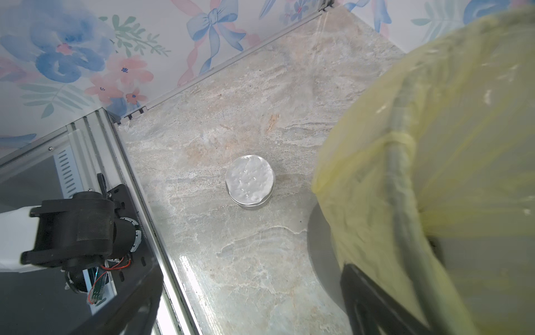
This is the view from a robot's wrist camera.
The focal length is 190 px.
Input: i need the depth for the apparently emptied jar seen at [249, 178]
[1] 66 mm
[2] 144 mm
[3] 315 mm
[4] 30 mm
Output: 3
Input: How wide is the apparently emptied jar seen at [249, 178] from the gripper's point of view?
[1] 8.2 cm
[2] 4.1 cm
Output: 1
